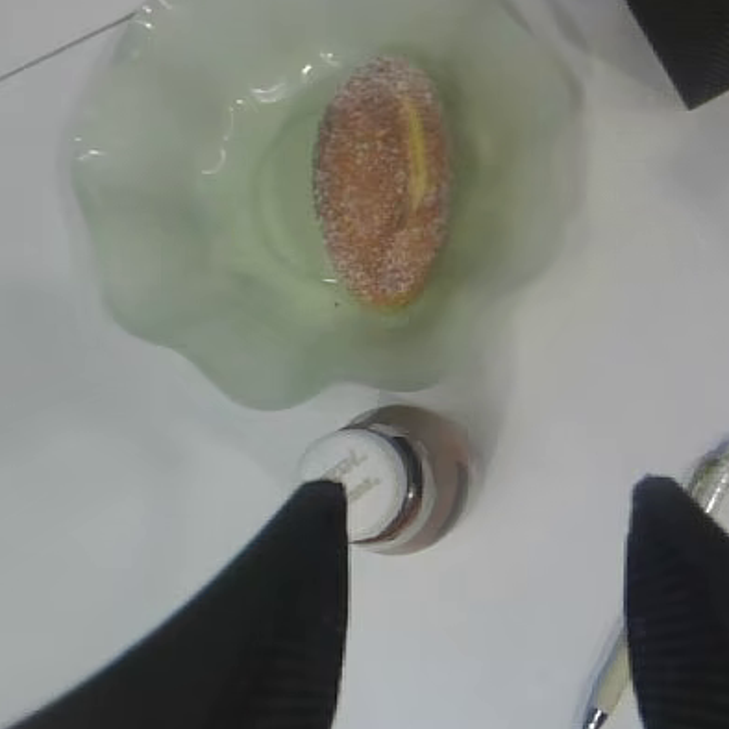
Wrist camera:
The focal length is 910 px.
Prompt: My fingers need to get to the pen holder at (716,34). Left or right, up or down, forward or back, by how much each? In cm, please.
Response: Right by 9.6 centimetres / up by 4.2 centimetres / forward by 28.2 centimetres

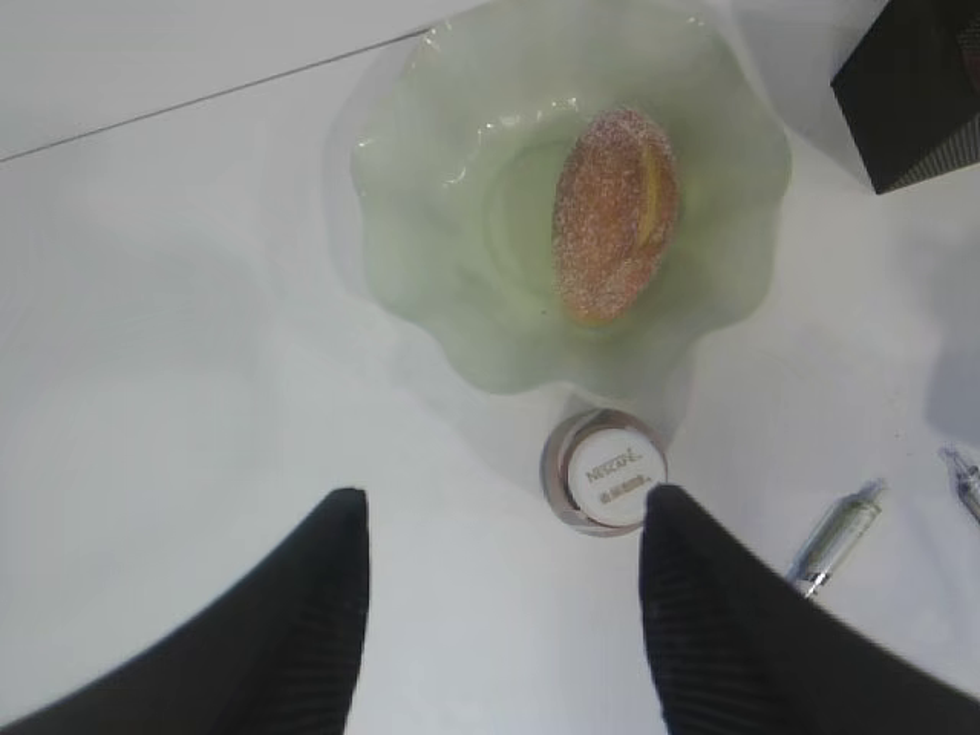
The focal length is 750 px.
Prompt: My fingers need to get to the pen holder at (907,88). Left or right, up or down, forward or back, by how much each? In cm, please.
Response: Right by 19.3 centimetres / up by 5.6 centimetres / forward by 27.9 centimetres

